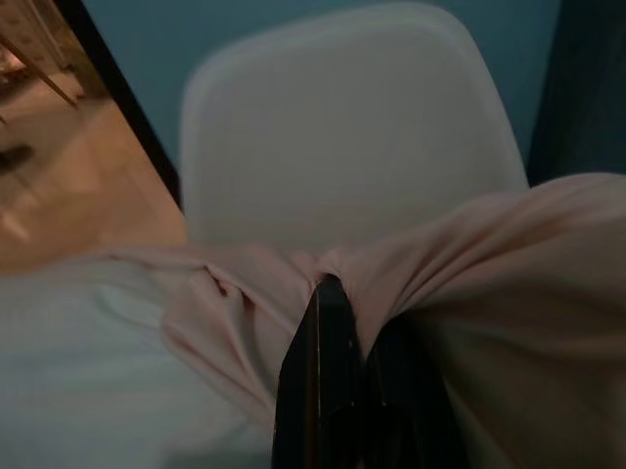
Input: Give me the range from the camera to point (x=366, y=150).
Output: 370 millimeters.
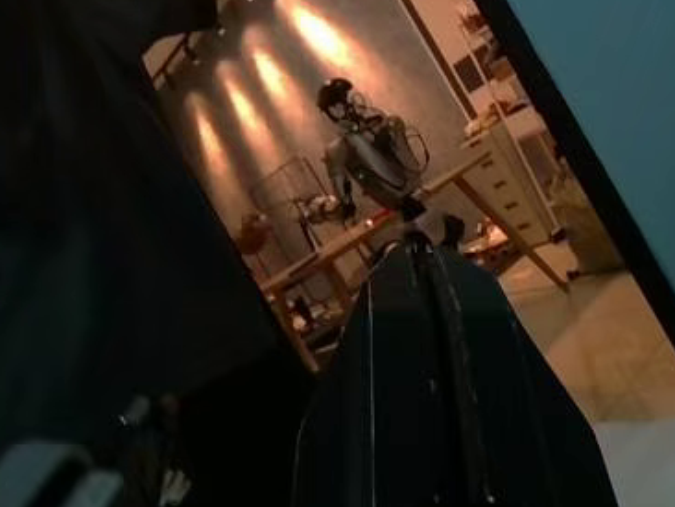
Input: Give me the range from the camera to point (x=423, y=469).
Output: 69 millimeters.
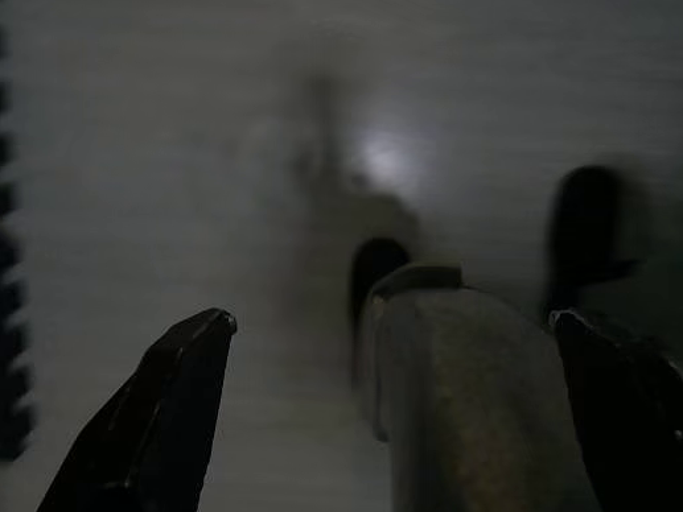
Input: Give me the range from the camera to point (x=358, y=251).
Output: 576 millimeters.
